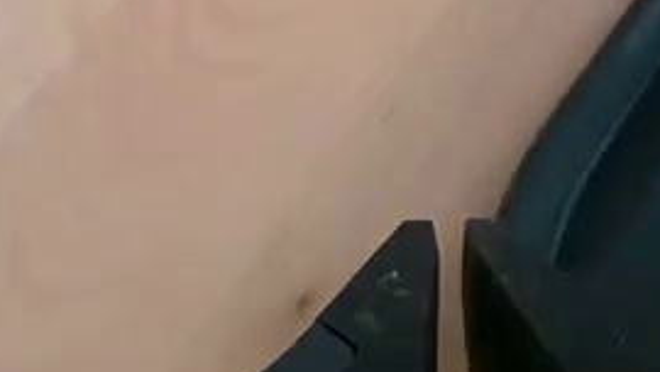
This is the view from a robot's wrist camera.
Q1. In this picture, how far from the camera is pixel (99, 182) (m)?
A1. 0.136

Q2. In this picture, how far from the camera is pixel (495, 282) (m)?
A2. 0.087

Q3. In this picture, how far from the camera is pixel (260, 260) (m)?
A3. 0.134

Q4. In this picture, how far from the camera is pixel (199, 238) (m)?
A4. 0.135

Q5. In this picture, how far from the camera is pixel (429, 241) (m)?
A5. 0.099

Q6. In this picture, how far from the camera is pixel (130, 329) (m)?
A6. 0.131

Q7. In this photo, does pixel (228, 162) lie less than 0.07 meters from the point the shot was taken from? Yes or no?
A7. No.

